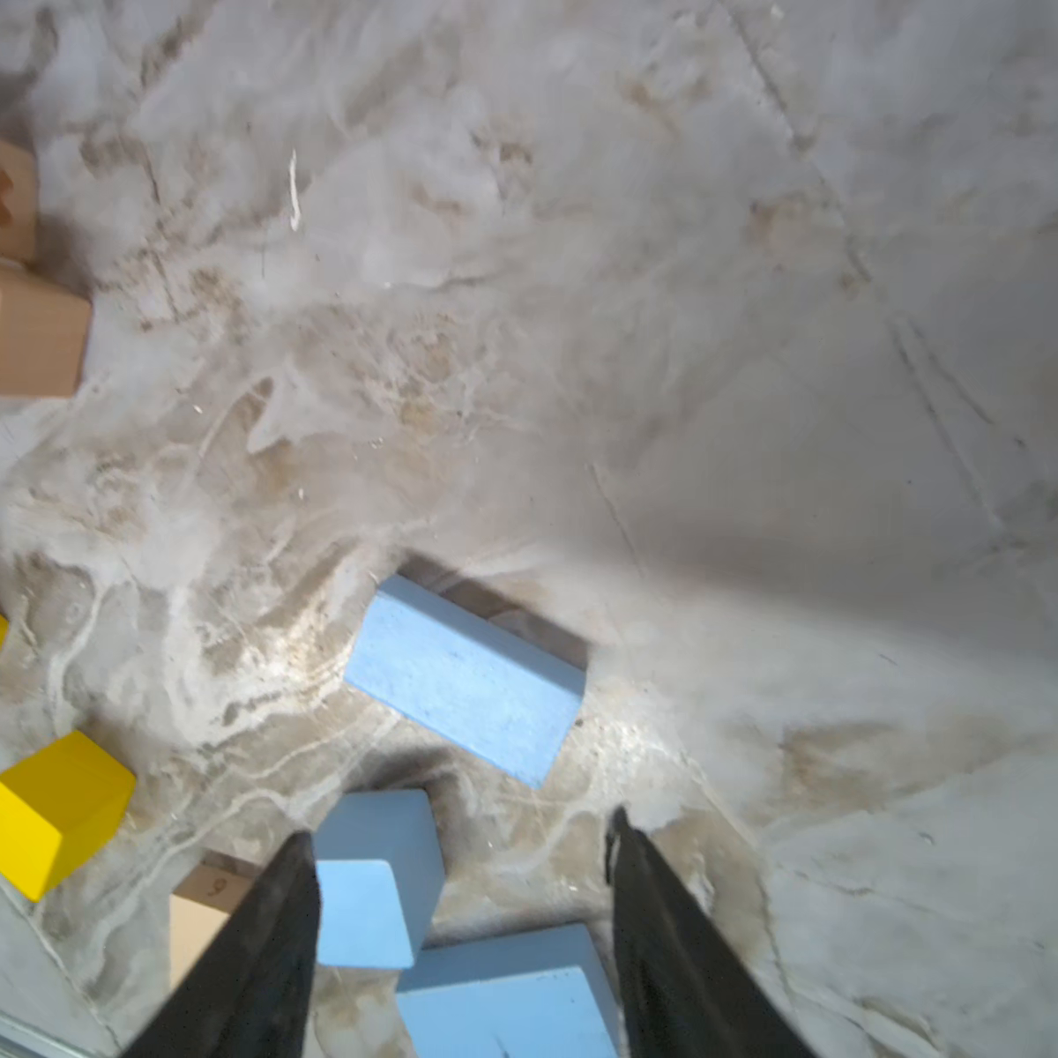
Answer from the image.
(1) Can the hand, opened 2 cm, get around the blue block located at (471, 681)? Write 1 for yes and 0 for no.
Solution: 0
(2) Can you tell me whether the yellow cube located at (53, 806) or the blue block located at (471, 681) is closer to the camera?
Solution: blue block
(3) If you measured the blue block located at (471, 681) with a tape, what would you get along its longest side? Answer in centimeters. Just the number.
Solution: 5.9
